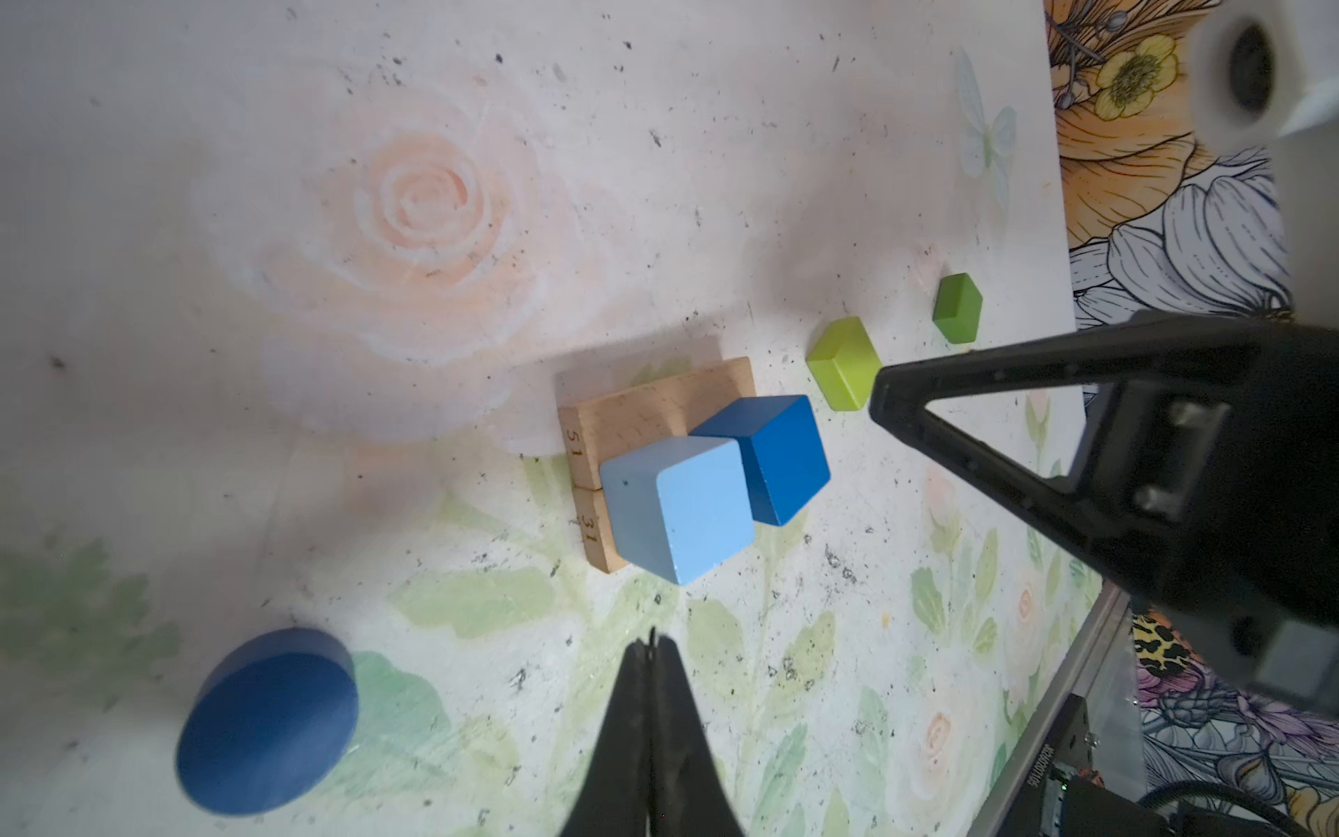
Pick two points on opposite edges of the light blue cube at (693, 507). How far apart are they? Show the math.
Real size: about 4.1 cm
Endpoints: (611, 525), (748, 496)
Size in pixels = sqrt((748 - 611)^2 + (525 - 496)^2) = 140 px
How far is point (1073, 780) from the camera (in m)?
0.348
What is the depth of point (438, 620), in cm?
12.9
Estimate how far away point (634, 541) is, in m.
0.134
